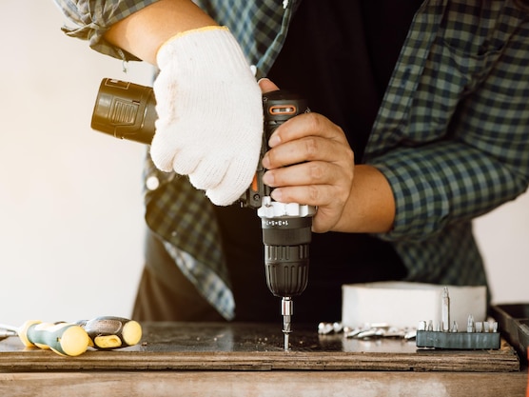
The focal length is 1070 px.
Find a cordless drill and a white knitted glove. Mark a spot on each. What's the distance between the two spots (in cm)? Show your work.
Cordless drill: pixel (274, 215), depth ≈ 87.5 cm
White knitted glove: pixel (207, 112), depth ≈ 82.9 cm
Gap across the image ≈ 9.5 cm
Depth gap = 87.5 − 82.9 = 4.6 cm
Straight-line distance = √(gap across the image² + depth gap²) = √(9.5² + 4.6²) = 10.6 cm
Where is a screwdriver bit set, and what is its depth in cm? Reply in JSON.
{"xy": [453, 334], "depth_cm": 85.5}
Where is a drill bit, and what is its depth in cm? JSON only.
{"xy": [286, 319], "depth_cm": 91.1}
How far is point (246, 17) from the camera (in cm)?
105.5
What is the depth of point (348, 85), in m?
1.122
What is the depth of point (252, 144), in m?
0.850
